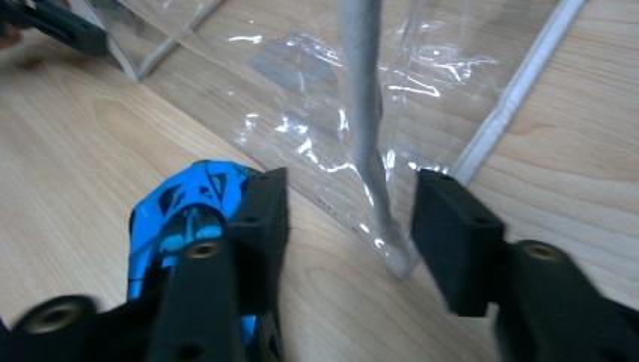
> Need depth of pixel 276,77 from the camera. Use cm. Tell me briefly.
In camera coordinates, pixel 276,77 has a depth of 22.4cm.
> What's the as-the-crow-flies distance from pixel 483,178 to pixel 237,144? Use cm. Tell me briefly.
A string stretched from pixel 483,178 to pixel 237,144 would measure 14.1cm.
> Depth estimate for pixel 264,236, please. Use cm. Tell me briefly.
The camera is separated from pixel 264,236 by 7.3cm.
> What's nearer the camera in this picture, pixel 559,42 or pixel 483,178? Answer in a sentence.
In this photo, of pixel 559,42 and pixel 483,178, the one closer to the camera is pixel 483,178.
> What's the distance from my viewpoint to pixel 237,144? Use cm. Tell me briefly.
The camera's distance to pixel 237,144 comes out to 20.5cm.
